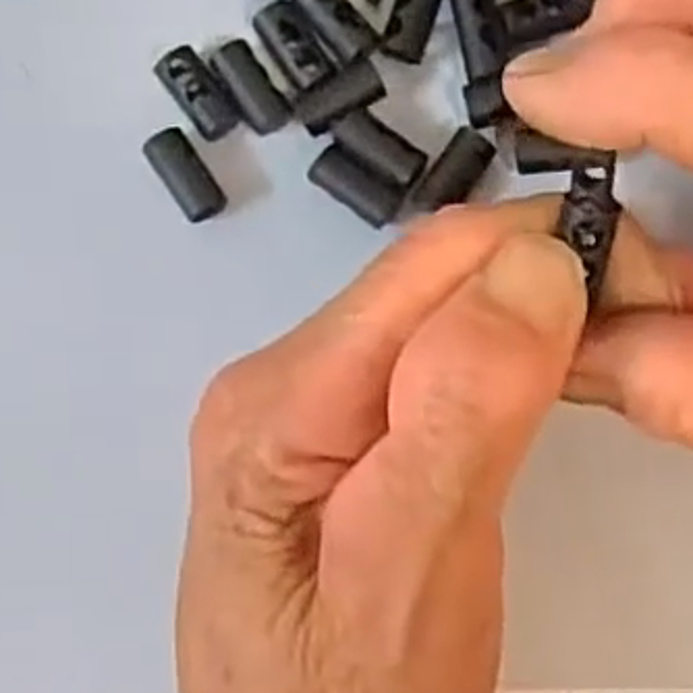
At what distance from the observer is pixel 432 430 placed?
16.8cm

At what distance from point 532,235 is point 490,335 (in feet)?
0.064

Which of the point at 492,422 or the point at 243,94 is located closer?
the point at 492,422

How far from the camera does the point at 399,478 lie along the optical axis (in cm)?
17.0

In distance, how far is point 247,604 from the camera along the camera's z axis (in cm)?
17.8

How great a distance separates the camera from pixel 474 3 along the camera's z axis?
0.236 metres

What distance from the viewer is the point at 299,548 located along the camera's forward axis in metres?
0.179

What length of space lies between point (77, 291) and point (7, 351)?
1.79 inches

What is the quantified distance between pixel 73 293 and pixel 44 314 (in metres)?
0.019

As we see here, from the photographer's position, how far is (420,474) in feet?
0.550

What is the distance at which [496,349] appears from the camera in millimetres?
170

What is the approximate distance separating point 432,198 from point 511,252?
62mm

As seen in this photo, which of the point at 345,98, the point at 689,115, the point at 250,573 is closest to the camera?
the point at 689,115

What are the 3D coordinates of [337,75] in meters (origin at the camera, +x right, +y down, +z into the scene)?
(-0.002, -0.053, 0.238)

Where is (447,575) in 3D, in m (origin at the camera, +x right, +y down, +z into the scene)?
(0.014, 0.031, 0.166)

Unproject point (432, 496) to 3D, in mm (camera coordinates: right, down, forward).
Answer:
(12, 21, 166)

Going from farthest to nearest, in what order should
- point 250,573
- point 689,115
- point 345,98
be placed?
point 345,98 > point 250,573 > point 689,115

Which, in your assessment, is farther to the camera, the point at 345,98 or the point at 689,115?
the point at 345,98

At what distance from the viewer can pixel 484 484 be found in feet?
0.553

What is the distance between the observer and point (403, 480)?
0.169 metres

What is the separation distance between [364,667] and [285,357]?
4.9cm

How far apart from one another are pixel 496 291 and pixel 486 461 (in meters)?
0.026

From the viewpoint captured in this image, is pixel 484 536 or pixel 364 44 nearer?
pixel 484 536
